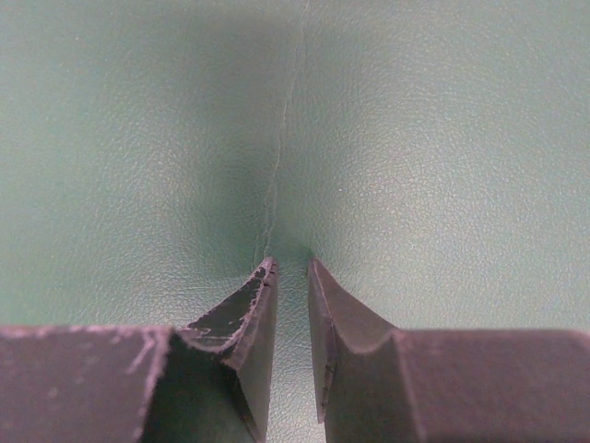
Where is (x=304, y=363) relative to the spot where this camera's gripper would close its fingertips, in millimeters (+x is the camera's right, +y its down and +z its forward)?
(5, 45, 11)

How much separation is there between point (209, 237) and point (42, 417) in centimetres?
12.1

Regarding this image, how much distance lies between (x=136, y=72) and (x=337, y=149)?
0.272 feet

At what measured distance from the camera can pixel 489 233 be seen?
15.3 cm

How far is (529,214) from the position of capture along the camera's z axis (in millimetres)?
152

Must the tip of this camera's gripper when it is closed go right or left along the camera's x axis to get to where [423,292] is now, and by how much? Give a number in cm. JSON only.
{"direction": "right", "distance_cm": 5.7}

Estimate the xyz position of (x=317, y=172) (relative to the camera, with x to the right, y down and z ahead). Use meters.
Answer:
(0.009, -0.021, 0.145)

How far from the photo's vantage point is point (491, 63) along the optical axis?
0.460 ft

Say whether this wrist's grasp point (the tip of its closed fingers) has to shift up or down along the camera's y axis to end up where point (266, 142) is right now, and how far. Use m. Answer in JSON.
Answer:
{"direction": "up", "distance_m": 0.050}

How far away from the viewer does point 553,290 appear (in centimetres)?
15.9

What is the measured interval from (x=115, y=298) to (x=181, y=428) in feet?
0.430

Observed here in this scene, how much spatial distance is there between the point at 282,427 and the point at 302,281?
0.072 metres

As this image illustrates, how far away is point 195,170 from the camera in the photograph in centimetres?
14.4

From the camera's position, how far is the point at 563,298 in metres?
0.159

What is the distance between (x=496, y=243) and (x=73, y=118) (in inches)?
7.12

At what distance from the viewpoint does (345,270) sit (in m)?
0.153

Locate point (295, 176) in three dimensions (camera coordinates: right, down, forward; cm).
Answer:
(0.0, -1.9, 14.5)

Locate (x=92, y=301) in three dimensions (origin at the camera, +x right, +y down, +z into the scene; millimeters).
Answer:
(-87, 33, 152)

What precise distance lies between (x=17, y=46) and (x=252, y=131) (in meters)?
0.093

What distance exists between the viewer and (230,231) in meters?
0.148

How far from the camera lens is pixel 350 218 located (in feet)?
0.490

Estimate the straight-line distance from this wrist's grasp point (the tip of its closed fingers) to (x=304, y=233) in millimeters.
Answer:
14
